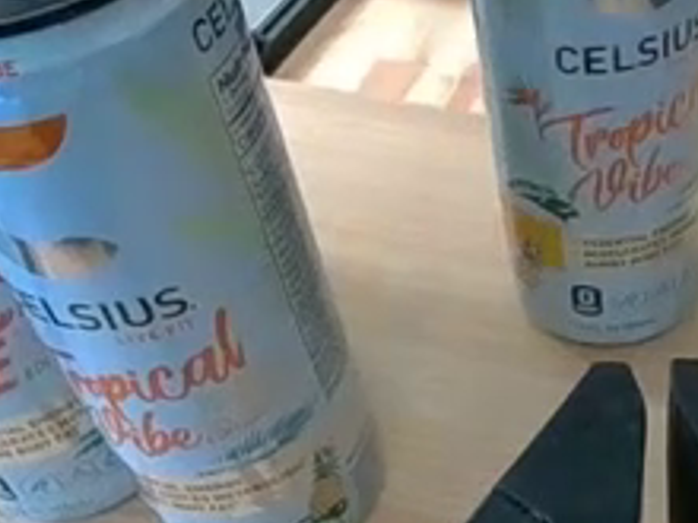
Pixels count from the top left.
- Find the depth of the spot at pixel (x=582, y=191).
- roughly 241 mm
- the camera and the spot at pixel (x=1, y=128) more than 100 mm apart? Reply YES or NO.
- YES
- Judging from the image, how far is the spot at pixel (x=287, y=61) from the spot at pixel (x=569, y=293)?
- roughly 453 mm
- Estimate the true distance between the spot at pixel (x=398, y=480) and the spot at pixel (x=80, y=321).
- roughly 106 mm
- distance camera the spot at pixel (x=287, y=61)
- roughly 690 mm
- nearer the camera? the spot at pixel (x=398, y=480) or the spot at pixel (x=80, y=321)
- the spot at pixel (x=80, y=321)
- How much distance separates the camera from the spot at pixel (x=569, y=293)?
- roughly 270 mm
- Where along the depth axis is the spot at pixel (x=160, y=163), counting from the camera?
- roughly 170 mm
